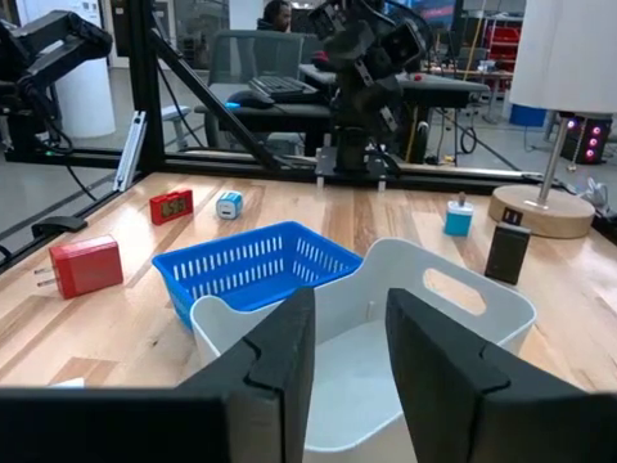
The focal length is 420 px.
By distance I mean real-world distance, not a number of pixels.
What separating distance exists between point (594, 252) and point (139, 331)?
21.84 inches

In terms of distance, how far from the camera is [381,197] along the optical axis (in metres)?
0.695

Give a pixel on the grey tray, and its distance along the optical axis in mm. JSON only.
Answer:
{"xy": [357, 363], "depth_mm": 330}

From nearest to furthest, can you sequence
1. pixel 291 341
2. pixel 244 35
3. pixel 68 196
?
1. pixel 291 341
2. pixel 244 35
3. pixel 68 196

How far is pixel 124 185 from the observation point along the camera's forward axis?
677 mm

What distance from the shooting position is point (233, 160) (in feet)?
2.614

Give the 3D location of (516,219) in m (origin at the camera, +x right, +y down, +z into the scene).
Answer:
(0.299, -0.017, 0.594)

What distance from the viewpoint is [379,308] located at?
37.3 centimetres

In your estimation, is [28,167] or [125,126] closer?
[28,167]

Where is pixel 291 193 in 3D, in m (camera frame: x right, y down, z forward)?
(-0.028, -0.063, 0.695)

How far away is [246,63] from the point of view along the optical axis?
6.509ft

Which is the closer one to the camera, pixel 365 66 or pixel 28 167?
pixel 365 66

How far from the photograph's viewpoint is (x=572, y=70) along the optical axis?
0.488 meters

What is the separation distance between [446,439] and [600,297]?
47.0 centimetres

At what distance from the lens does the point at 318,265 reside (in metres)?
0.413

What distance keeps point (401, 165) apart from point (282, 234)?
0.449 metres

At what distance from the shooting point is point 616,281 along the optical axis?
474 mm

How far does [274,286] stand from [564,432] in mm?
393
